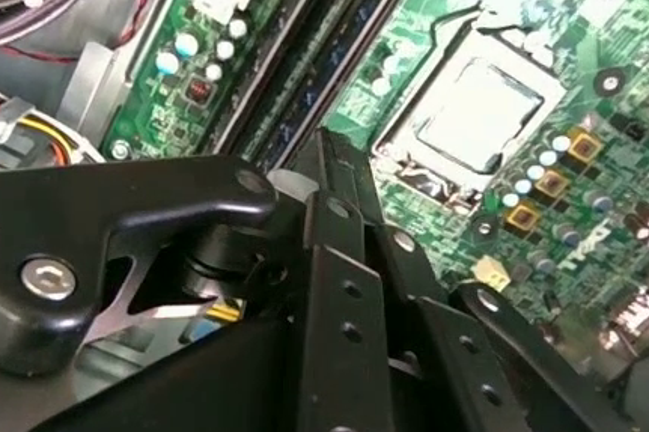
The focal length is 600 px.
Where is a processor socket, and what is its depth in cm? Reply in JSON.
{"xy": [479, 97], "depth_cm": 22.2}
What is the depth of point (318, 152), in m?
0.156
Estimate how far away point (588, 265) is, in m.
0.269
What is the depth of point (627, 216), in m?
0.254
